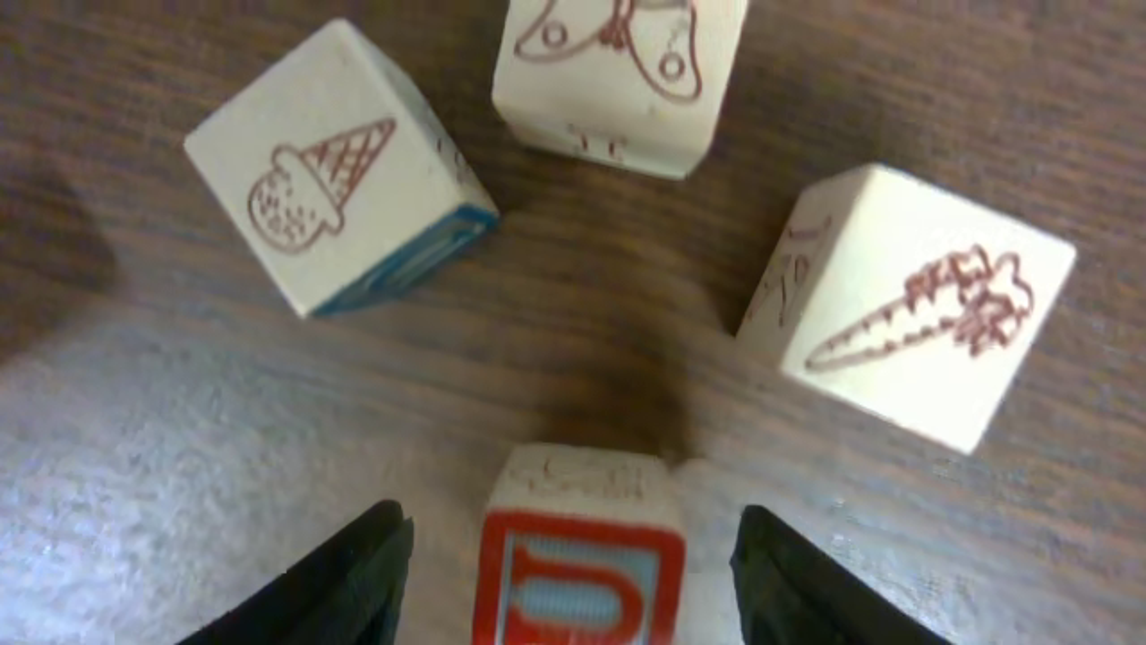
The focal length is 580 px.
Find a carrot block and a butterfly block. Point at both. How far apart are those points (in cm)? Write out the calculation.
Carrot block: pixel (914, 294), depth ≈ 7.9 cm
Butterfly block: pixel (616, 65), depth ≈ 8.0 cm
Offset across the image ≈ 5.1 cm
Depth offset = 8.0 - 7.9 = 0.1 cm
Straight-line distance = √(offset across the image² + depth offset²) = √(5.1² + 0.1²) = 5.1 cm
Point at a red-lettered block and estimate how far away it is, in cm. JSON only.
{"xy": [581, 556], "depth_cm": 8.4}
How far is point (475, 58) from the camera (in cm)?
10.9
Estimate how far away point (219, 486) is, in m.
0.121
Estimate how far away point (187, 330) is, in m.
0.119
